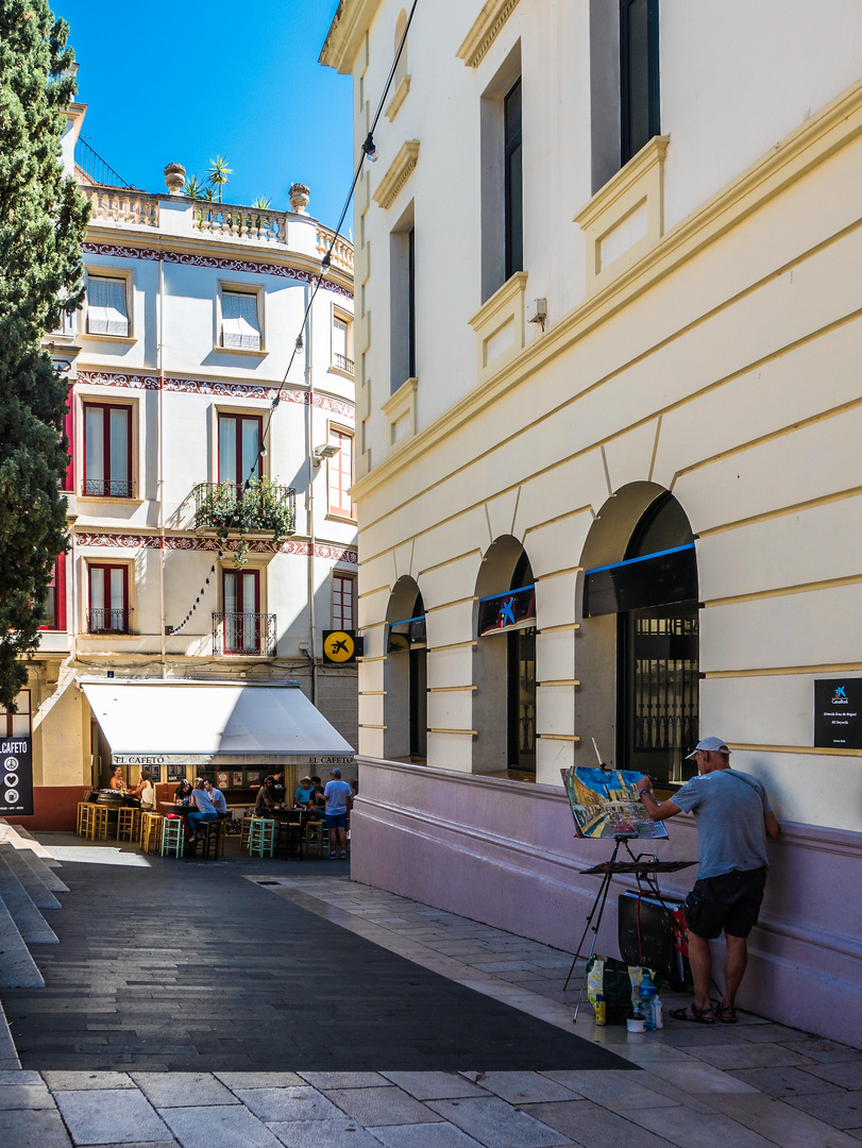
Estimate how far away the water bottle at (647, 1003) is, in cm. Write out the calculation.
Opposite edges: (647, 969), (647, 1030)
Actual size ≈ 34.3 cm
Apparent size = 1030 − 969 = 61 px
Focal length ≈ 1170 px
Depth = focal length × actual size ÷ apparent size = 1170 × 34.3 ÷ 61 = 657.9 cm
